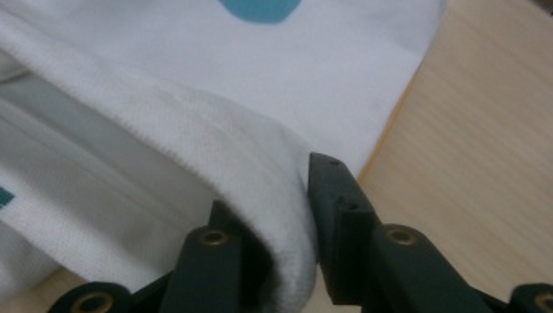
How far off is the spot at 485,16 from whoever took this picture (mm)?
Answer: ~312 mm.
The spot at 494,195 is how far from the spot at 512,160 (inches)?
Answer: ~1.5 in.
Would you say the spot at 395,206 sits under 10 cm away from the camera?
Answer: No.
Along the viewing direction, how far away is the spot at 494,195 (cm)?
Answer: ~20.8 cm.
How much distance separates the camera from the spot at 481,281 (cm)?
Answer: ~17.5 cm.
